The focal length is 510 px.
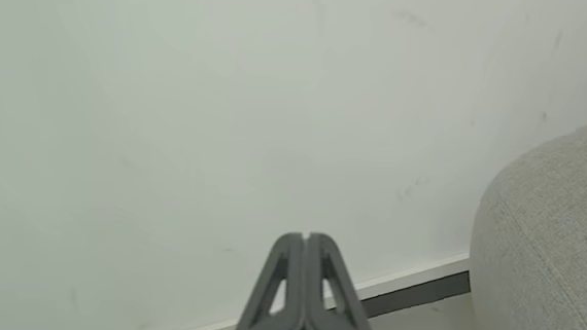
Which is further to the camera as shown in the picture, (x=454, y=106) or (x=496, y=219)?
(x=454, y=106)

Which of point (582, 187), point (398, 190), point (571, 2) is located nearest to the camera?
point (582, 187)

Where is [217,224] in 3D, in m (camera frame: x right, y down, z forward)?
(-0.115, 0.090, 0.751)

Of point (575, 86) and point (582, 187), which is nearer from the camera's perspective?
point (582, 187)

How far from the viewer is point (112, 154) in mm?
715

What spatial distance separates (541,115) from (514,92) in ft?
0.172

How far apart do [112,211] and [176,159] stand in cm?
13.5

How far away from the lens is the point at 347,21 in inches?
24.68

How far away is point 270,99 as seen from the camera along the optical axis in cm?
67.1

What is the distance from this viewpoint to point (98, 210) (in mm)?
752

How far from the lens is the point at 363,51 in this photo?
640mm

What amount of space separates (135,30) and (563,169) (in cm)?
51.1

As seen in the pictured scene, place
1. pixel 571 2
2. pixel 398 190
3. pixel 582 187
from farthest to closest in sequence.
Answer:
pixel 398 190 → pixel 571 2 → pixel 582 187

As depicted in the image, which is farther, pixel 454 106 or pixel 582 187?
pixel 454 106

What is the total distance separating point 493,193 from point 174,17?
42.9cm

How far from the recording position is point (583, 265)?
301 millimetres

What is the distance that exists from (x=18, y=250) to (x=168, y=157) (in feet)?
1.004

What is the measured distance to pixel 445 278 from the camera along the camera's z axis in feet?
2.515

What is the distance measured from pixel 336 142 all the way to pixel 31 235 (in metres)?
0.491

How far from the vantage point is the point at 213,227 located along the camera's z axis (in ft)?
2.477

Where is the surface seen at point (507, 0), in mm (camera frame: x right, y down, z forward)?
(253, -195, 606)

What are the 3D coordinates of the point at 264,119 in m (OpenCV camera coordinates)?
(-0.040, -0.059, 0.682)

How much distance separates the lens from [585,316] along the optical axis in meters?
0.277
